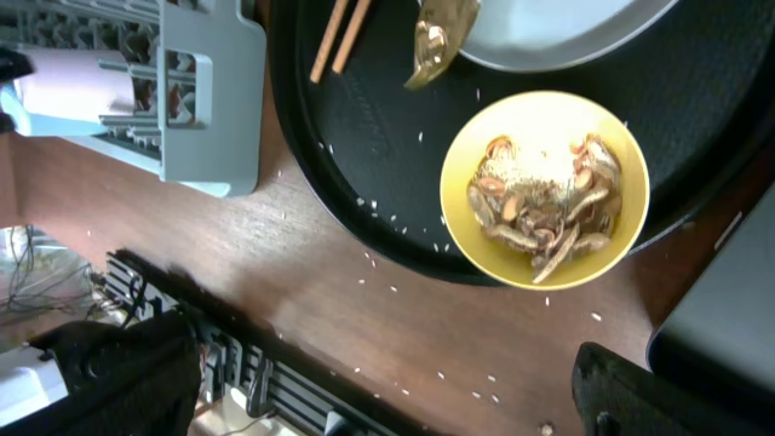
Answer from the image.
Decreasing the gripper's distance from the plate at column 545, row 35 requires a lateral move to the right.
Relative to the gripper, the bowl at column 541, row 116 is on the right.
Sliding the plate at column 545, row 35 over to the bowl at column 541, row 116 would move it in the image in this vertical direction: down.
